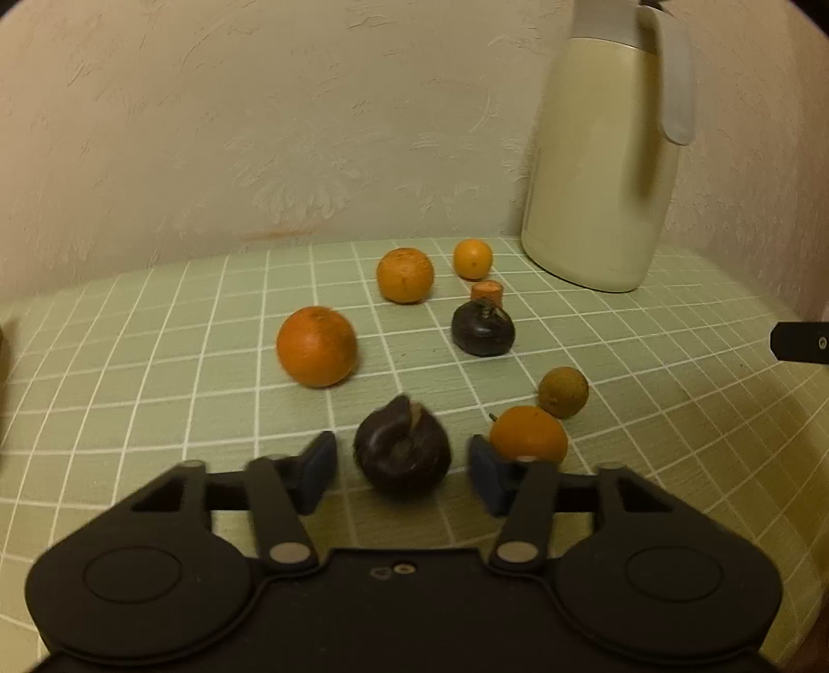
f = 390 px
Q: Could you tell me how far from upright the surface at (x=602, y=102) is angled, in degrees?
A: around 4°
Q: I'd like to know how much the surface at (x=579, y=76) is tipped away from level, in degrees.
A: around 85°
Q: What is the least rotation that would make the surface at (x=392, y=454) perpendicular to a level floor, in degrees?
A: around 53°
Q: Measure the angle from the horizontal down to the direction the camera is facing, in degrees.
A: around 37°
